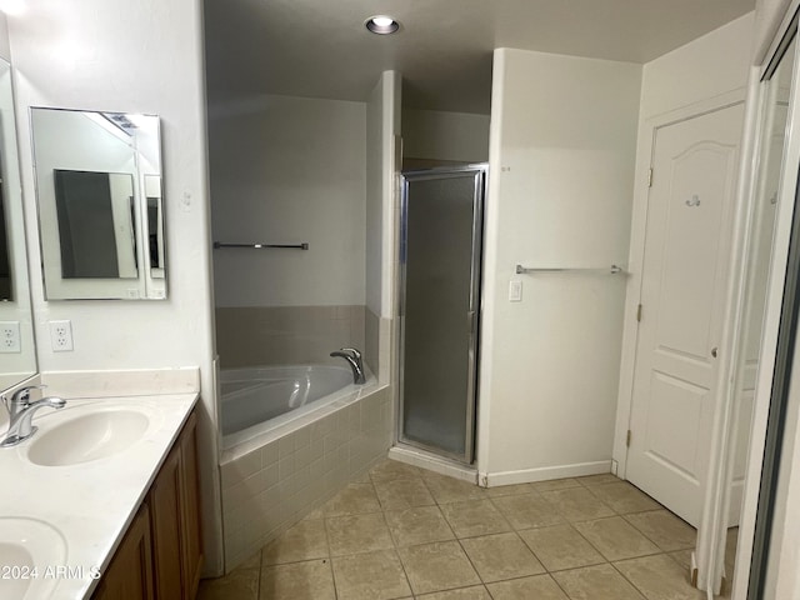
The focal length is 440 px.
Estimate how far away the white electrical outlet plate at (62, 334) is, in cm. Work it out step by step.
Opposite edges: (61, 320), (61, 352)
Real size ≈ 11.8 cm
Size in pixels = 352 - 320 = 32 px
Distance from the camera = focal length · real size / size in pixels = 440 · 11.8 / 32 = 162.2 cm
